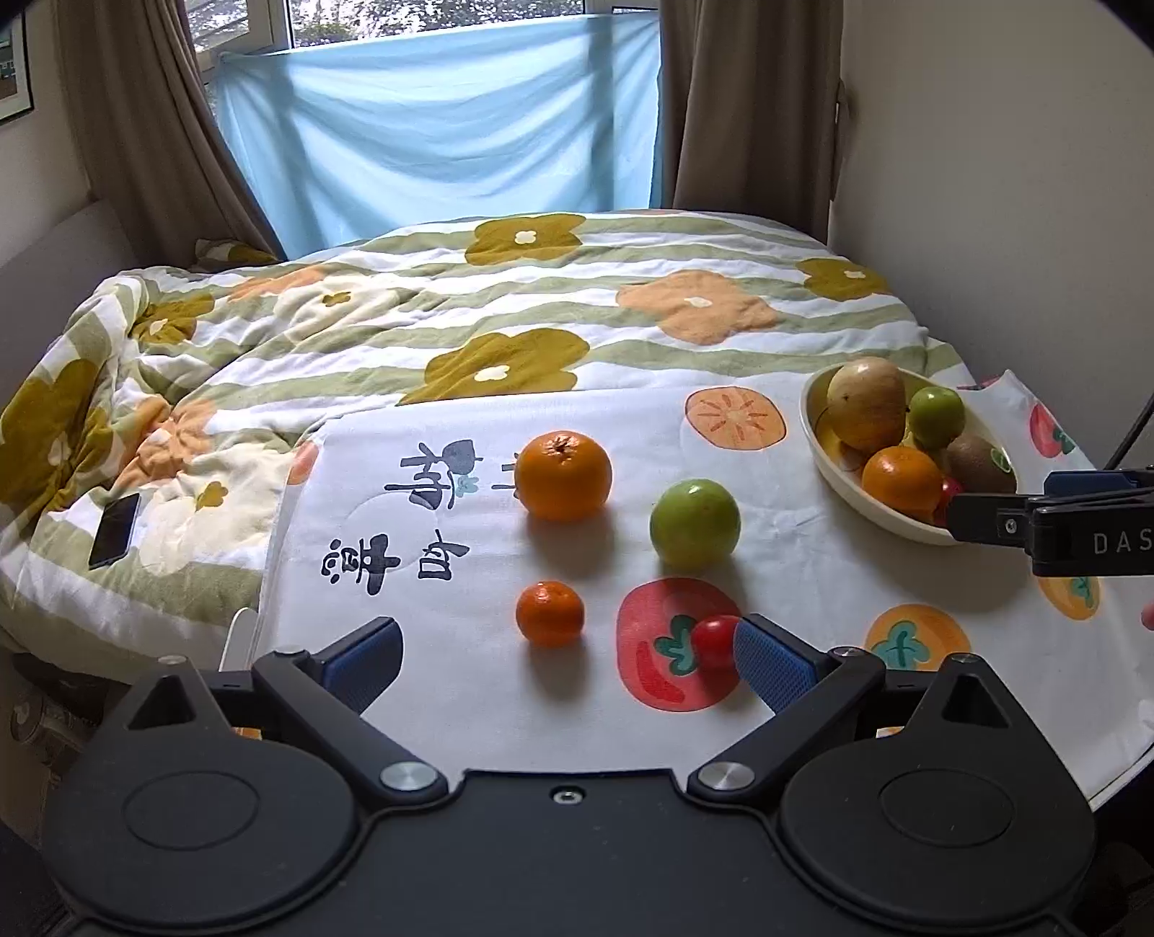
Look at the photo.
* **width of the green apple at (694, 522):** 2.1 inches
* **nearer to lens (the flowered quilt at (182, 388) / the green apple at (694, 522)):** the green apple
